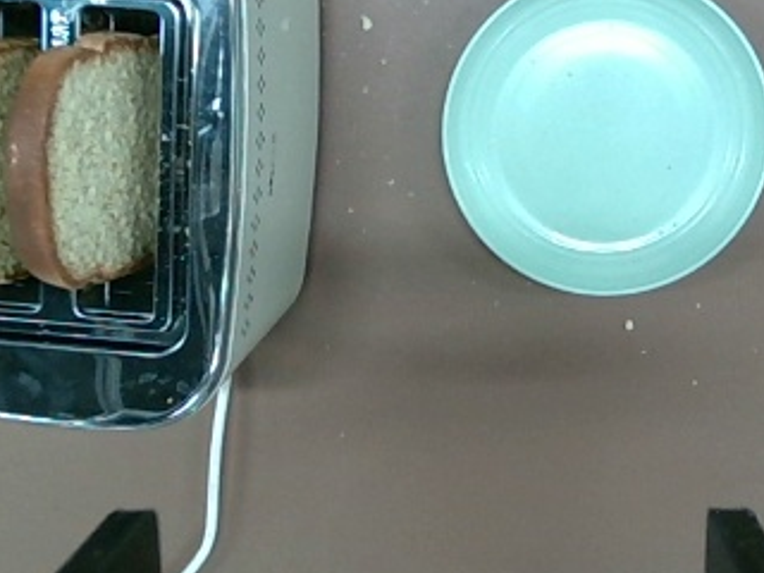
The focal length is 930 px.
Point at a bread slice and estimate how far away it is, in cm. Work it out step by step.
Location: (82, 175)
Opposite edges: (80, 287), (85, 37)
Size in pixels = √((85 - 80)² + (287 - 37)²) = 250 px
True size ≈ 10.4 cm
Depth = focal length · true size / size in pixels = 930 · 10.4 / 250 = 38.7 cm
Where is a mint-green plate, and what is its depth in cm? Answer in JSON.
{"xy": [607, 103], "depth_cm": 57.1}
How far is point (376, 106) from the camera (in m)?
0.58
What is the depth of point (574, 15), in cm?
55.9
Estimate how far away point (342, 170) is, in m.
0.59
